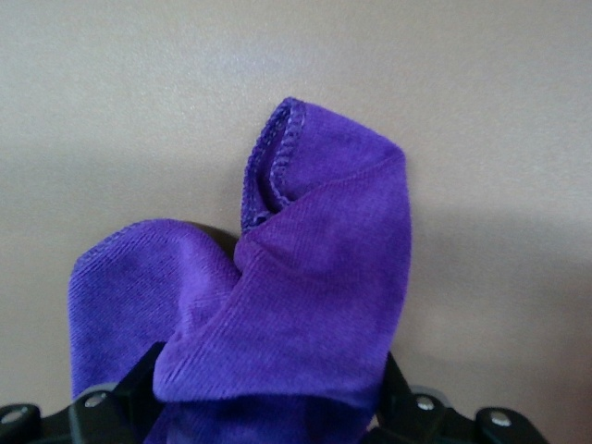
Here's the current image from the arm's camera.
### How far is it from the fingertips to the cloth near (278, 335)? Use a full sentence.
Right now, the cloth near (278, 335) is 65 mm from the gripper tips.

